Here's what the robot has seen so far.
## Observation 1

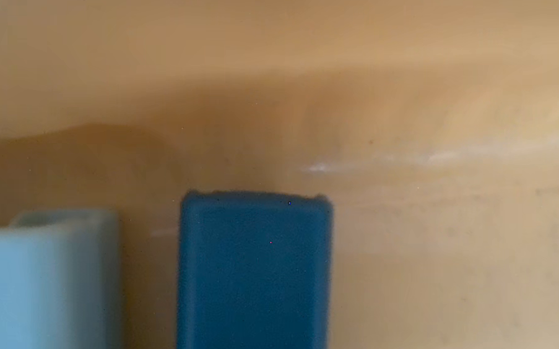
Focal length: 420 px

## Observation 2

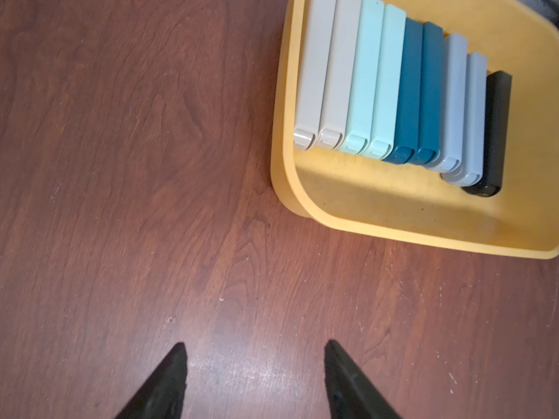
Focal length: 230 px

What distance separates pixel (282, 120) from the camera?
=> 16.1 centimeters
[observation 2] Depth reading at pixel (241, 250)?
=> 21.9 centimeters
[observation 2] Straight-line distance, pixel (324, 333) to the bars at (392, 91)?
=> 24.2 centimeters
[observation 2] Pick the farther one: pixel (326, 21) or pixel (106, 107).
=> pixel (326, 21)
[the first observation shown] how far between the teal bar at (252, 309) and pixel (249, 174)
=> 3.9 centimeters
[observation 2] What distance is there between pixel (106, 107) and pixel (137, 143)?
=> 3.6 centimeters
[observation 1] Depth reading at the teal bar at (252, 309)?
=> 7.7 centimeters
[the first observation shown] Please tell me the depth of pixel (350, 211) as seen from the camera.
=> 11.1 centimeters
